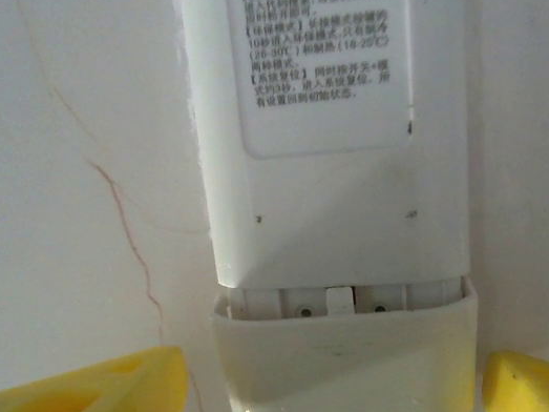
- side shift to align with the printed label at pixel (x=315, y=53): 4 millimetres to the left
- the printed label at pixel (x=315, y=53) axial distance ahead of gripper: 10 millimetres
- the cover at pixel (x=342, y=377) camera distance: 86 millimetres
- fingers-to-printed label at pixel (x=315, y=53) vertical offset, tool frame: 66 millimetres up
